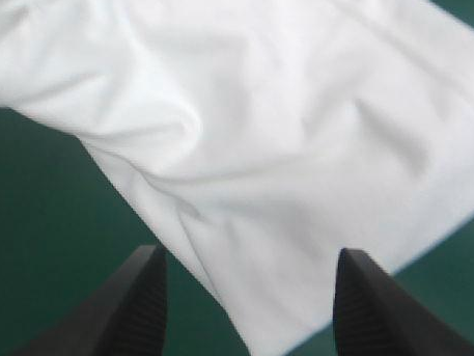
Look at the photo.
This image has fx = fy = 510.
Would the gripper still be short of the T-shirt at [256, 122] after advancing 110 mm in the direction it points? Yes.
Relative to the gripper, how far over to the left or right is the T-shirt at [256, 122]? 4 mm to the right.
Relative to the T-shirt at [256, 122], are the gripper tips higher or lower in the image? Lower.
